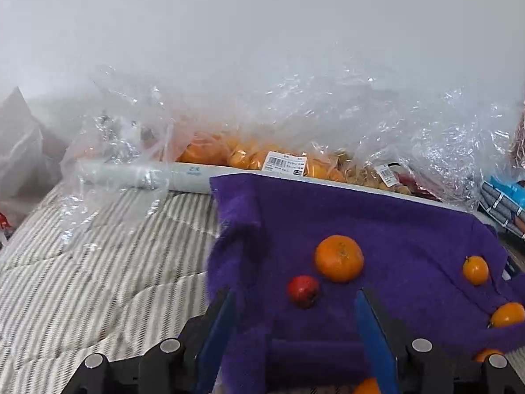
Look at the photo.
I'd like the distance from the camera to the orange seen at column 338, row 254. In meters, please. 0.216 meters.
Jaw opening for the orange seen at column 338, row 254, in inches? 1.6 inches.
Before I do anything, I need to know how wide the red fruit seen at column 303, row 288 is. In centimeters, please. 2.3 centimeters.
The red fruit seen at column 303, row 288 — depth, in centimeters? 19.1 centimeters.
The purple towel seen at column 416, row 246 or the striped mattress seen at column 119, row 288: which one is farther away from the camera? The purple towel.
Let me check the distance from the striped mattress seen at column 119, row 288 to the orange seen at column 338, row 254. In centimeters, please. 17.9 centimeters.
